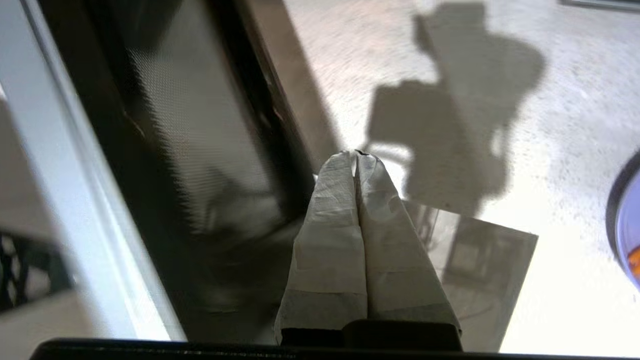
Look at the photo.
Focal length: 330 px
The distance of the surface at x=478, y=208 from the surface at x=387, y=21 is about 22.2 cm.
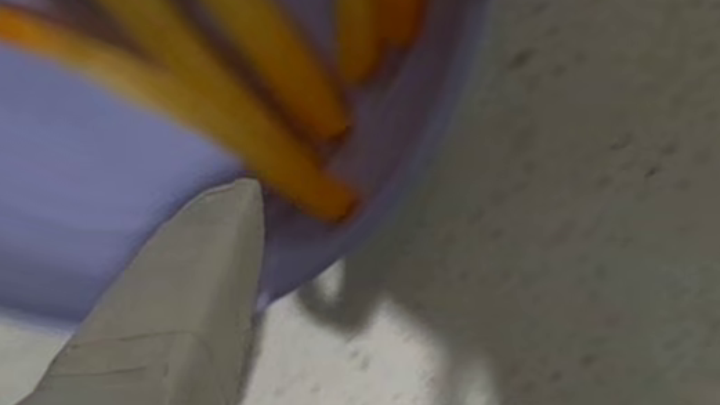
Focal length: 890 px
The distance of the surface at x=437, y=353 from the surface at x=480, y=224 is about 3.6 cm.
